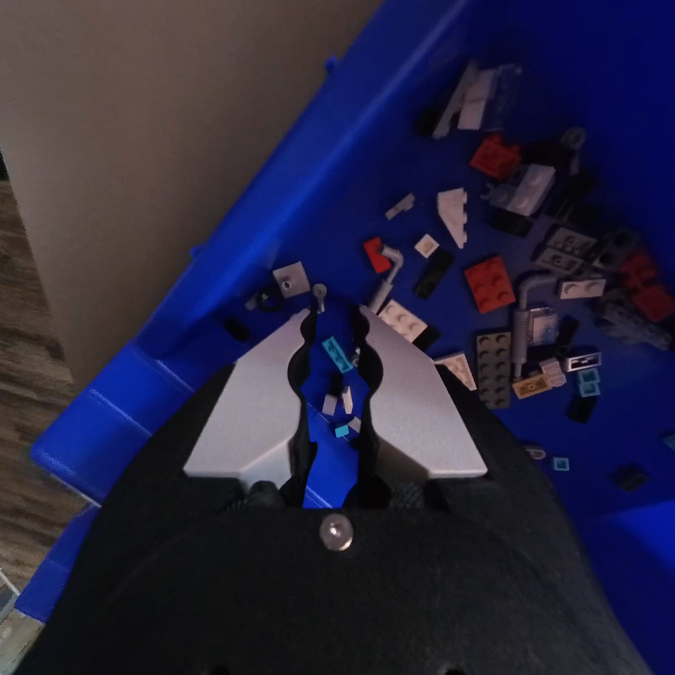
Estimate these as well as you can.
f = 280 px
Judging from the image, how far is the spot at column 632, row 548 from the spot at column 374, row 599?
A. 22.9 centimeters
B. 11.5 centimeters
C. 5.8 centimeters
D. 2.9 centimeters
A
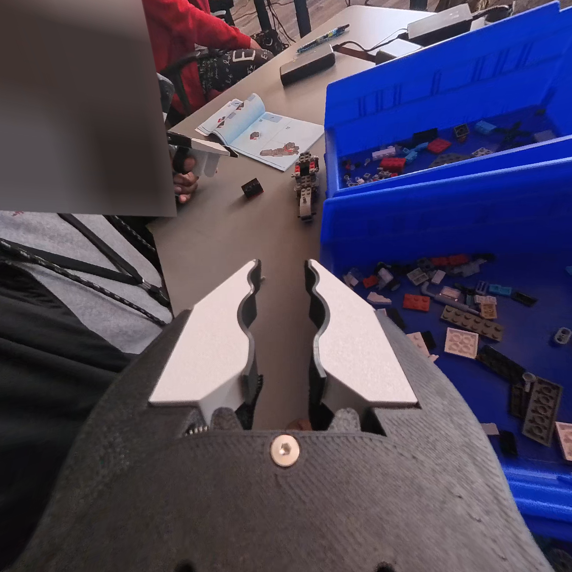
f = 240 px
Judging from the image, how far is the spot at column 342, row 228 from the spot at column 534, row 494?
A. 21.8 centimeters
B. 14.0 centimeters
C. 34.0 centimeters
A
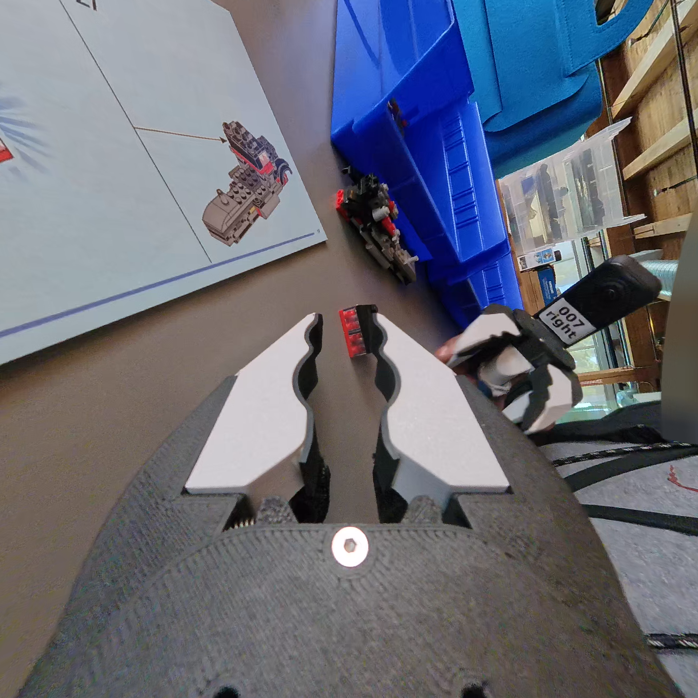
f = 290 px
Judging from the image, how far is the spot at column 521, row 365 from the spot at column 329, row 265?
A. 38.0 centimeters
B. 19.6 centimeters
B
